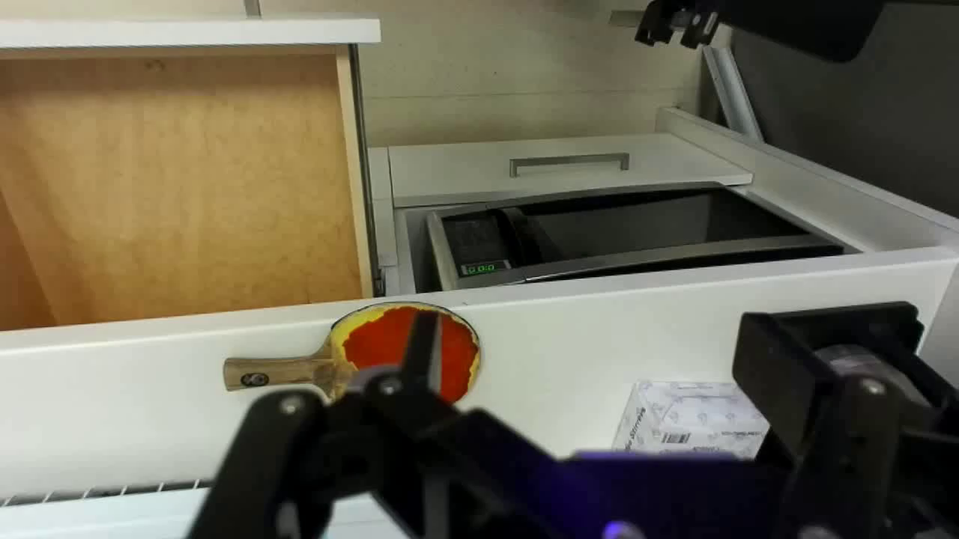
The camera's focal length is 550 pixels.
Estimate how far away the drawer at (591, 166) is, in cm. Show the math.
True span ≈ 67.6 cm
Edge pixels: (391, 177), (725, 160)
Span in the image = √((725 - 391)² + (177 - 160)²) = 334 px
Distance from the camera = focal length × true span / span in the image = 550 × 67.6 / 334 = 111.3 cm
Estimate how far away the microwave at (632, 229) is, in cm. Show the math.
True span ≈ 55.4 cm
Edge pixels: (431, 247), (780, 216)
Span in the image = √((780 - 431)² + (247 - 216)²) = 350 px
Distance from the camera = focal length × true span / span in the image = 550 × 55.4 / 350 = 87.1 cm
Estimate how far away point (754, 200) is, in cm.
96.1
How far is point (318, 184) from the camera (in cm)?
65.4
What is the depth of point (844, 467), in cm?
8.5
